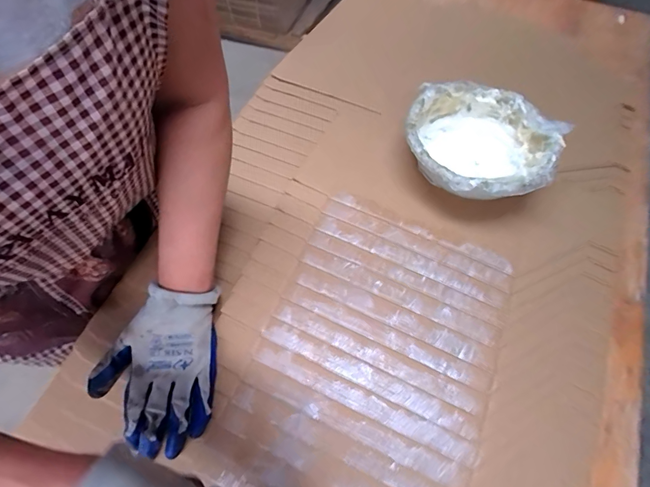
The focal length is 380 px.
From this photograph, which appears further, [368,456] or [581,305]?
[581,305]

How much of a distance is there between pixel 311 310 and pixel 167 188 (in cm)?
20.6

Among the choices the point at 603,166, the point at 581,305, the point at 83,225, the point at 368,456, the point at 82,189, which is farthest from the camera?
the point at 603,166

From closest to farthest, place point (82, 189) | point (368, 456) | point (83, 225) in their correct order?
point (82, 189), point (83, 225), point (368, 456)

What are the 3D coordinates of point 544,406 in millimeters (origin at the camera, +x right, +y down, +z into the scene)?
(245, 182, 416)

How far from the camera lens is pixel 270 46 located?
1.75m

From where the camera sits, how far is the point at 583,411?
0.42m

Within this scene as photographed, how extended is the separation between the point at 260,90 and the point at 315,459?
21.58 inches

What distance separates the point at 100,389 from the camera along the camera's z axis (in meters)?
0.40

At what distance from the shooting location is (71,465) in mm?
276

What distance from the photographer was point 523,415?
41.3 centimetres

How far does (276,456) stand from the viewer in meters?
0.39

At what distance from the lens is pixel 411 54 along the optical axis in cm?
80.0

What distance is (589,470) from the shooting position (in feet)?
1.31

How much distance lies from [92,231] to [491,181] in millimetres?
411

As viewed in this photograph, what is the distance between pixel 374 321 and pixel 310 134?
0.31 m

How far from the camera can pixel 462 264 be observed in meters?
0.46

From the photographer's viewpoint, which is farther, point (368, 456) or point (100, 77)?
point (368, 456)

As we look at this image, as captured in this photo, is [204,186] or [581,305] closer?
[204,186]

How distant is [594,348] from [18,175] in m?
0.56

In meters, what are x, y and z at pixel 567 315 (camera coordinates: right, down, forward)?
(0.295, 0.088, 0.451)

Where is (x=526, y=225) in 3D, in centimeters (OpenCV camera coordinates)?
(26.4, -2.3, 48.8)

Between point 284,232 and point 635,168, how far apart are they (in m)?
0.53
